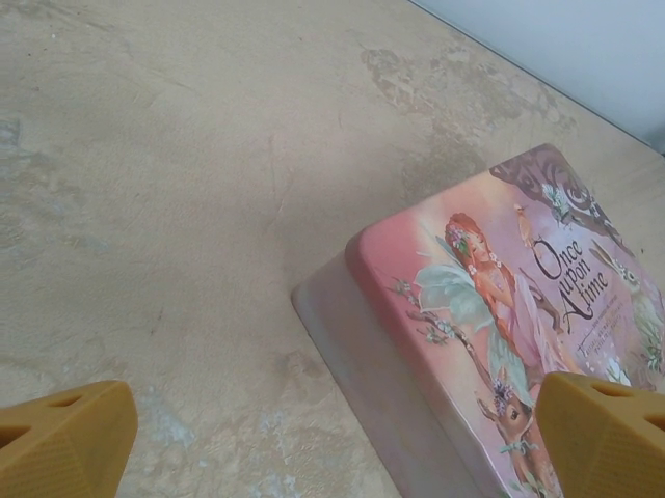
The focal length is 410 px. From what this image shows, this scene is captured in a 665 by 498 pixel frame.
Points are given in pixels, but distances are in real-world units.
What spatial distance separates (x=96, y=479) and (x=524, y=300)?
0.721 feet

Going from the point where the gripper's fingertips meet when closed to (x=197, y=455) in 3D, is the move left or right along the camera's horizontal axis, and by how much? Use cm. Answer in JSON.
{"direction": "left", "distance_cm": 6.5}

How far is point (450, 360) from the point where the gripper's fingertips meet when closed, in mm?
109

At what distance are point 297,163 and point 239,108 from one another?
5.8 centimetres

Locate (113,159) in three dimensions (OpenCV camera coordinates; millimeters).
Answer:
(-126, -51, 236)

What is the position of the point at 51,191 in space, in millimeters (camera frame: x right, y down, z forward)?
(-147, -29, 212)

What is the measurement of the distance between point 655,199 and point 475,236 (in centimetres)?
59.0

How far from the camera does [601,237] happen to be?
306mm

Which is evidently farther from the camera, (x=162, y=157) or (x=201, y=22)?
(x=201, y=22)

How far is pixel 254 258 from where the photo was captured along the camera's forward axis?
0.254 m

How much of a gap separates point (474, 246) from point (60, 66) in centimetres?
26.8

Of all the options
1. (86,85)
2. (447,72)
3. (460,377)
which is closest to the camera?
(460,377)

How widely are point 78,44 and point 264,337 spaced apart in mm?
220

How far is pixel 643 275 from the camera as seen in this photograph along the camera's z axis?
1.025 feet

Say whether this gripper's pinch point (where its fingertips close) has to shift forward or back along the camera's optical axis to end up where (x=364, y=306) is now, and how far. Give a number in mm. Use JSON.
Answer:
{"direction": "forward", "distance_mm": 106}

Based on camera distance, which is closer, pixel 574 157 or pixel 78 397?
pixel 78 397

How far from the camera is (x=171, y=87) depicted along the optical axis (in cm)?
27.6

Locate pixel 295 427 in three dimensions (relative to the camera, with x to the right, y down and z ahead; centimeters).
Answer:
(-1.8, 10.1, 22.4)

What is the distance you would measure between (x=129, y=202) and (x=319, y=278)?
117mm

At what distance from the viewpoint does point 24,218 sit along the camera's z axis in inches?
7.92

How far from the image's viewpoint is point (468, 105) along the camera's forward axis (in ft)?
1.518

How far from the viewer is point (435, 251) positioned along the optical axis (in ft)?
0.690

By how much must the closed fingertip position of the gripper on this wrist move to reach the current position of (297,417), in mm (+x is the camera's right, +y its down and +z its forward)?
(-18, 62, 134)

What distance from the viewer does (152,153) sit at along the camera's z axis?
9.83 inches

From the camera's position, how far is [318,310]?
23.5cm

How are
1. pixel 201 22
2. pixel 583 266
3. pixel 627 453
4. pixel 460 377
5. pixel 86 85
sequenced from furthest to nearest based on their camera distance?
pixel 201 22, pixel 583 266, pixel 86 85, pixel 460 377, pixel 627 453

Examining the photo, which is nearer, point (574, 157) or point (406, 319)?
point (406, 319)
